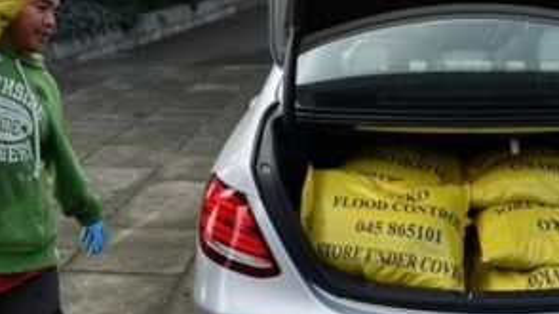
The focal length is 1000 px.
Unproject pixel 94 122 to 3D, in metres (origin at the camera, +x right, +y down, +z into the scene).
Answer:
(-1.67, -0.31, 9.03)

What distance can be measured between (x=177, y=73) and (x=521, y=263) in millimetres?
9451

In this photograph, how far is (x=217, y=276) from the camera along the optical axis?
2.91 metres

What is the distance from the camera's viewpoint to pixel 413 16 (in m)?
3.57

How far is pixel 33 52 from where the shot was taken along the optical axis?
9.44 feet

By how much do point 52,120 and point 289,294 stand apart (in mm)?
868

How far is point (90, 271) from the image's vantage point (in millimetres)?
4919

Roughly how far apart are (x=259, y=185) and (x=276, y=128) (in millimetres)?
394

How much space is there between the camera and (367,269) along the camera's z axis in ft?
9.91

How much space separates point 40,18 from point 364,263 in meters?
1.19

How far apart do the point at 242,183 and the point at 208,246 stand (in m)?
0.21

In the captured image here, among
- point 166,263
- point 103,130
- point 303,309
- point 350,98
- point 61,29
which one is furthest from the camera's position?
point 61,29

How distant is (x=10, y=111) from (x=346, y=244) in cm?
107

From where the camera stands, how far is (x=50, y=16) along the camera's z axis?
2.83 m

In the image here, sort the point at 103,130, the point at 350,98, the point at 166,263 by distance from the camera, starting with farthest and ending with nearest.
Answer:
1. the point at 103,130
2. the point at 166,263
3. the point at 350,98

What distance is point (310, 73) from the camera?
11.2 ft

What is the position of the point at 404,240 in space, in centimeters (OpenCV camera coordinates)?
(39, 26, 308)

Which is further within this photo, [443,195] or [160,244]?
[160,244]

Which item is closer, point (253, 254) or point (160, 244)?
point (253, 254)

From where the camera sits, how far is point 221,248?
2.90 meters

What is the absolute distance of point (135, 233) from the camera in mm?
5568

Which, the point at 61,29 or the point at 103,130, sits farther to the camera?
the point at 61,29

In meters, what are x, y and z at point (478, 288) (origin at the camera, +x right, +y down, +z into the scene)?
(0.64, 0.42, 3.19)
